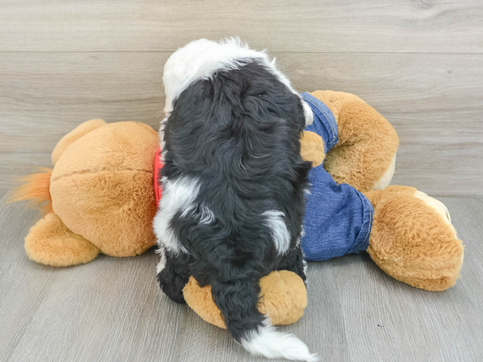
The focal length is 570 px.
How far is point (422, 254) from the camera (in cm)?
60.3
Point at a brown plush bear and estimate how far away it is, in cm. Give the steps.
Pixel: (127, 204)
Opposite edges: (14, 194), (448, 217)
Size in the image = sqrt((448 - 14)^2 + (217 - 194)^2) = 435 px
Real size ≈ 49.5 cm
Distance = focal length * real size / size in the image = 570 * 49.5 / 435 = 64.9 cm
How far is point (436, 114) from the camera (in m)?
0.75
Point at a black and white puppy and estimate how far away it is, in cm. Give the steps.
Pixel: (233, 183)
Opposite edges: (222, 42), (248, 350)
Size in the image = sqrt((248 - 222)^2 + (350 - 42)^2) = 309 px
Real size ≈ 28.8 cm
Distance = focal length * real size / size in the image = 570 * 28.8 / 309 = 53.1 cm
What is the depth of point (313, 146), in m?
0.59
